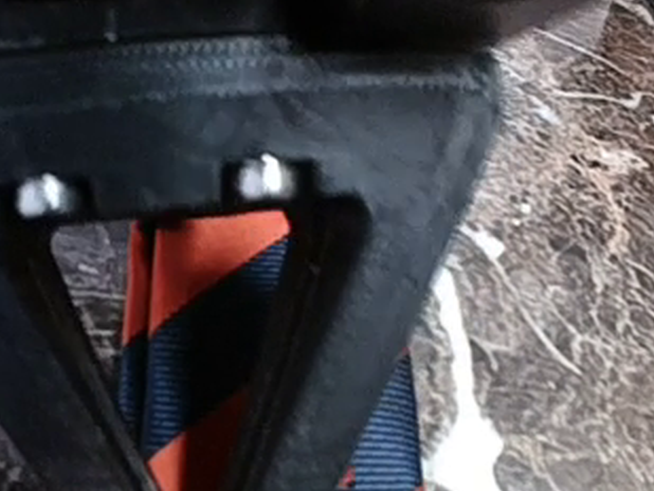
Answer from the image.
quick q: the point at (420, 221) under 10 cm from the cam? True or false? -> True
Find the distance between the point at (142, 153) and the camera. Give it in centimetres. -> 6.1 cm
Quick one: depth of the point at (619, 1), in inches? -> 11.4 in
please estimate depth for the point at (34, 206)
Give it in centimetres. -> 6.1 cm
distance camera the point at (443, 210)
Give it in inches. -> 2.8 in
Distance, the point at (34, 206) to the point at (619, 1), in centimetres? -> 29.4 cm
